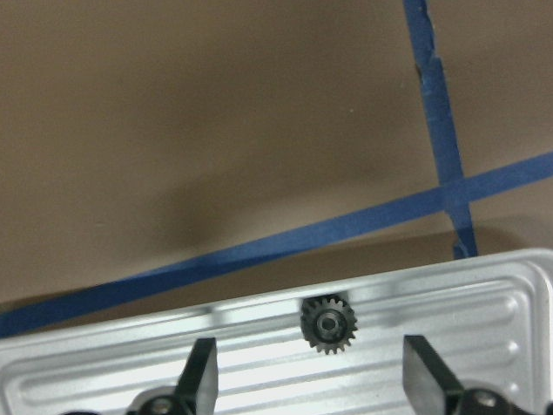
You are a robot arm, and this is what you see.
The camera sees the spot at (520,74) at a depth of 15.2 cm.
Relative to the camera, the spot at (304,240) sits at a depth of 16.0 cm.
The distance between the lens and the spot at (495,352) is 17.0 cm.
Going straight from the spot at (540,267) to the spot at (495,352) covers 4.1 cm.
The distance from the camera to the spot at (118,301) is 16.1 cm.
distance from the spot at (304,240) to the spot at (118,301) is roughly 7.8 cm
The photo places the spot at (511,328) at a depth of 16.9 cm.
